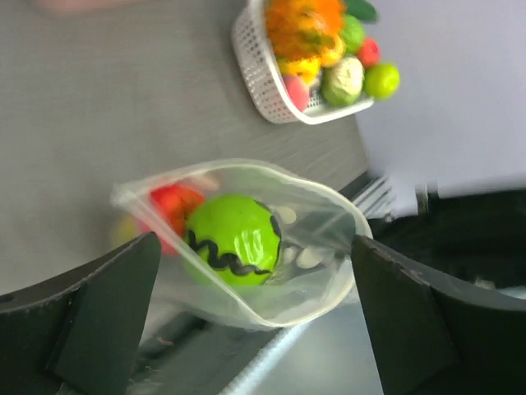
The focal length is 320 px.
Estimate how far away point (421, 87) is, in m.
0.747
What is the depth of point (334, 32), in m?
0.448
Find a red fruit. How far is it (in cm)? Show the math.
Pixel: (370, 55)
Edges: (362, 44), (376, 63)
Size in pixels = √((376 − 362)² + (63 − 44)²) = 24 px
Physical size ≈ 4.7 cm
Distance = focal length × physical size ÷ size in pixels = 320 × 4.7 ÷ 24 = 62.7 cm
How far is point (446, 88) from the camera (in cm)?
71.6
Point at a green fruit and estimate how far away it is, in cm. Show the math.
Pixel: (382, 77)
Edges: (382, 63), (382, 99)
Size in pixels = 99 − 63 = 36 px
Physical size ≈ 6.9 cm
Distance = focal length × physical size ÷ size in pixels = 320 × 6.9 ÷ 36 = 61.3 cm
